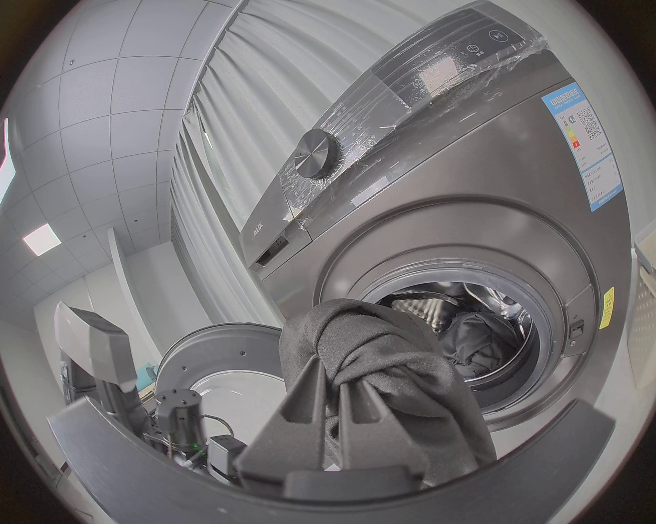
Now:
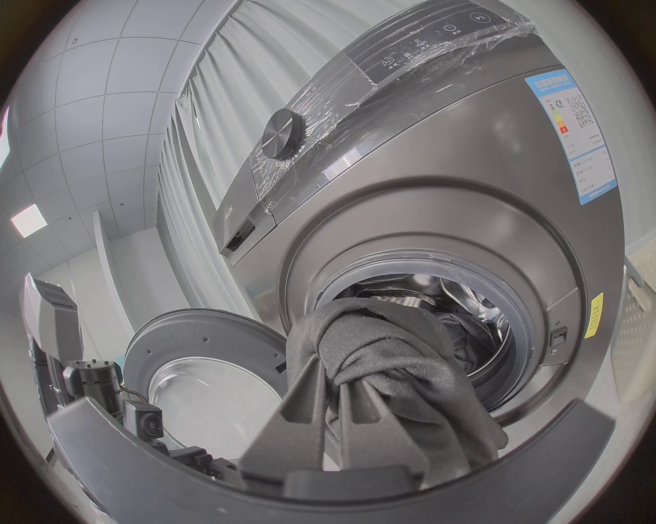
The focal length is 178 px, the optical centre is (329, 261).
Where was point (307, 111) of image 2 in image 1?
[340, 131]
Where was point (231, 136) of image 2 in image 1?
[243, 150]
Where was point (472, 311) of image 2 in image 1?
[494, 309]
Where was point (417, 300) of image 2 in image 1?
[439, 301]
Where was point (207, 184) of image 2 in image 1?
[223, 198]
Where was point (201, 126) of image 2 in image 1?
[211, 141]
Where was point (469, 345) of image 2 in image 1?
[494, 343]
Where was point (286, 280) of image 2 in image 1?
[321, 292]
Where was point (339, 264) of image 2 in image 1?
[375, 275]
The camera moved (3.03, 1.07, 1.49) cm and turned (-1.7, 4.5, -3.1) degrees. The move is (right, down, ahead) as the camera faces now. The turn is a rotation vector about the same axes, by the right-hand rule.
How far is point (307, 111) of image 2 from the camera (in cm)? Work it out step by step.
In image 1: (340, 131)
Lens distortion: too large to triangulate
Depth by eye ≈ 15.6 cm
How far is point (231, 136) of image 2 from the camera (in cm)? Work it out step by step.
In image 1: (243, 150)
Lens distortion: too large to triangulate
Depth by eye ≈ 96.0 cm
